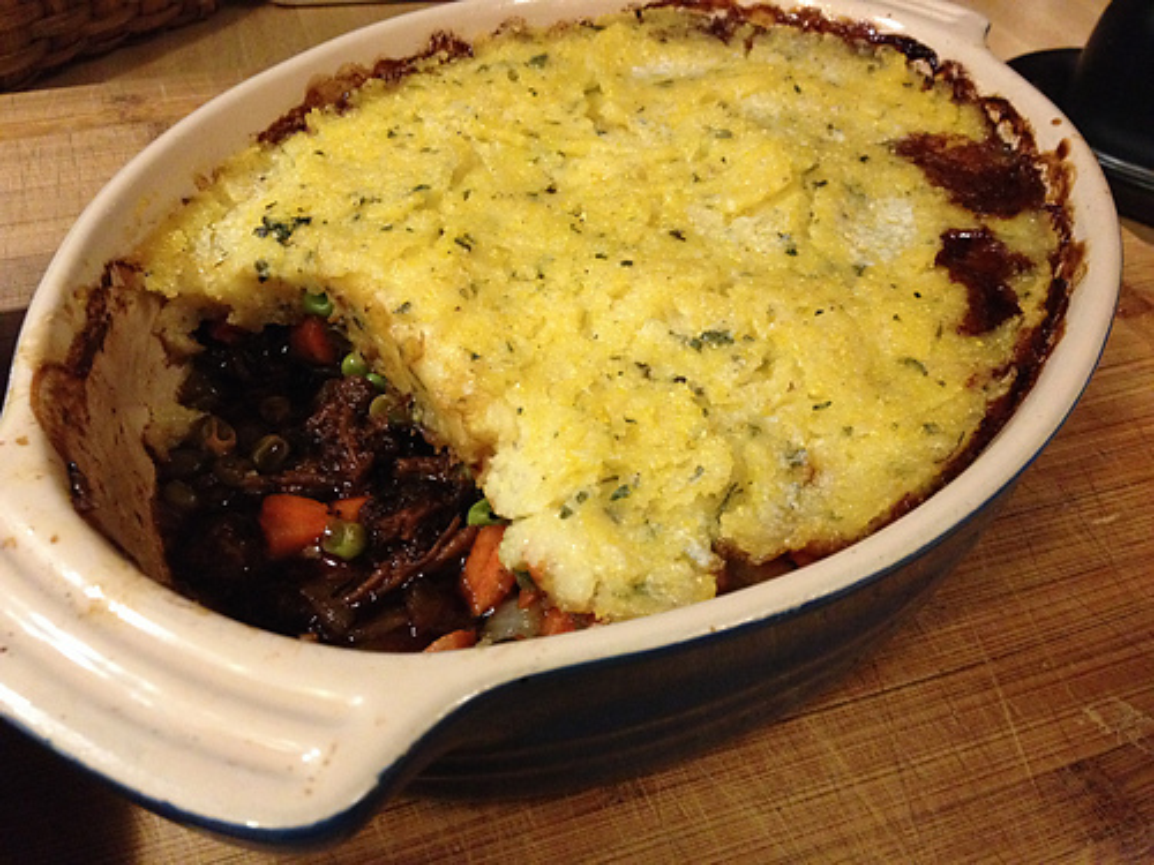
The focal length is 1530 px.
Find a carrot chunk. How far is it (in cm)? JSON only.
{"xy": [485, 573], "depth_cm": 33.1}
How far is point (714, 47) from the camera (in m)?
0.426
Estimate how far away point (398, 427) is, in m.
0.365
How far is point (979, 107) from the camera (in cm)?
40.1
